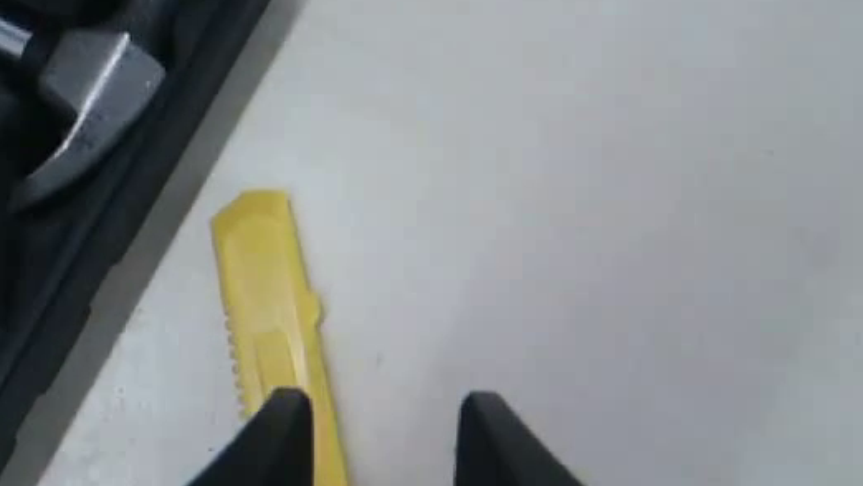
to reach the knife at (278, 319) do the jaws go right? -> No.
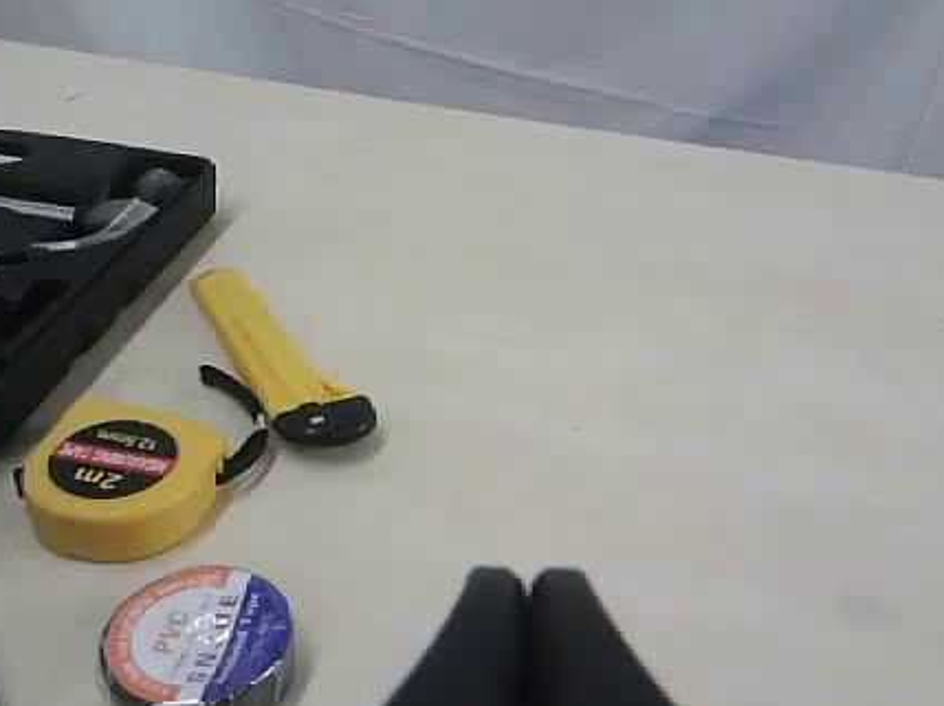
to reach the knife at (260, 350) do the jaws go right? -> No.
